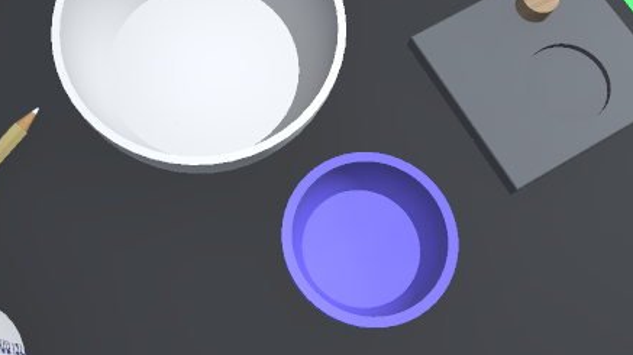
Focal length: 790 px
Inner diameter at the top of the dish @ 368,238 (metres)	0.06 m
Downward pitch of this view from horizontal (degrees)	74°
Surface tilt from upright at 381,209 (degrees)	90°
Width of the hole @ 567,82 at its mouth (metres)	0.04 m
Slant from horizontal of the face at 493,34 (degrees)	0°
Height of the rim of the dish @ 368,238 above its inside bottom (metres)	0.02 m
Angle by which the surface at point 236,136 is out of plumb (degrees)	90°
